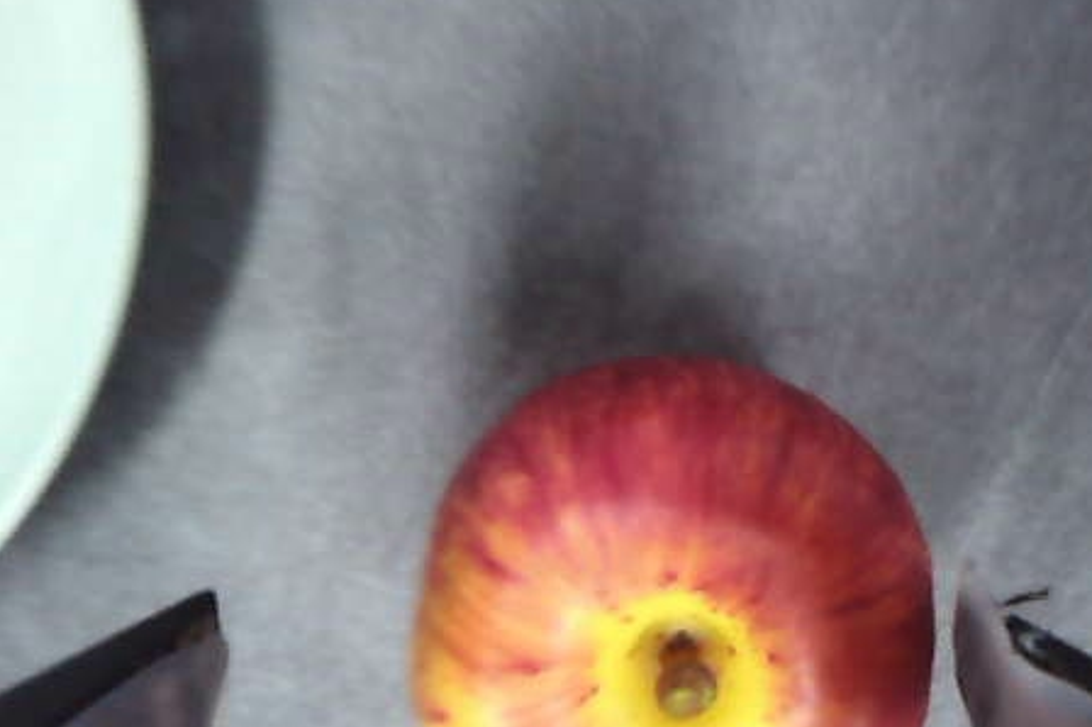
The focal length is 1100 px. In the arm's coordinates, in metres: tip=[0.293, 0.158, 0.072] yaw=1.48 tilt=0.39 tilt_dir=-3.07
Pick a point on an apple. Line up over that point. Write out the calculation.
Apple: at (681, 623)
Going straight down, the gripper lands at: (598, 623)
Gap right in the image ≈ 0.010 m
Gap up in the image ≈ 0.001 m
Image right, in the arm's axes = (cos(yaw), sin(yaw)) = (cos(1.48), sin(1.48)) = (0.091, 0.996)
Image up, in the arm's axes = (-sin(yaw), cos(yaw)) = (-0.996, 0.091)
Move = gap right · image right + gap up · image up = 0.010 · (0.091, 0.996) + 0.001 · (-0.996, 0.091) = (0.000, 0.010) m
New position = tip + move = (0.293, 0.158) + (0.000, 0.010) = (0.293, 0.168) m
Distance to move = √(0.000² + 0.010²) = 0.010 m
Lined up before the move (within 0.02 m)? 0.010 < 0.02, so yes
